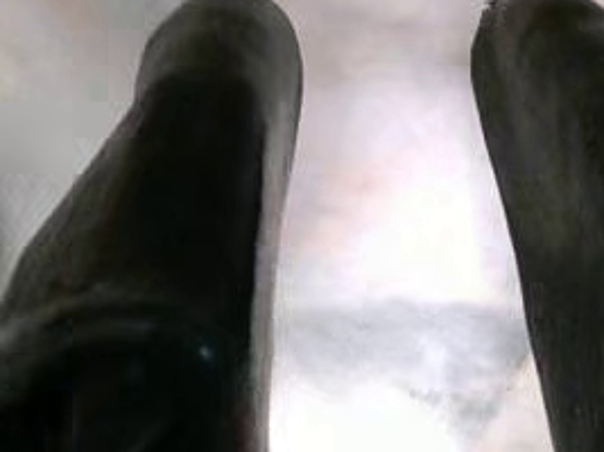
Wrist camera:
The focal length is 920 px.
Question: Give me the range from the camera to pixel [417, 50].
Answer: About 62.2 cm from the camera.

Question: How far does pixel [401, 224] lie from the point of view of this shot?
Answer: The depth is 64.9 cm.

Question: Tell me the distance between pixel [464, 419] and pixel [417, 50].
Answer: Close to 27.4 cm.

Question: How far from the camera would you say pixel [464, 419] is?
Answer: It's 67.6 cm away.

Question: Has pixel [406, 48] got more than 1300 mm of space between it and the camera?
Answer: no

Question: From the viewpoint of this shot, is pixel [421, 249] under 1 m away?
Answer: yes

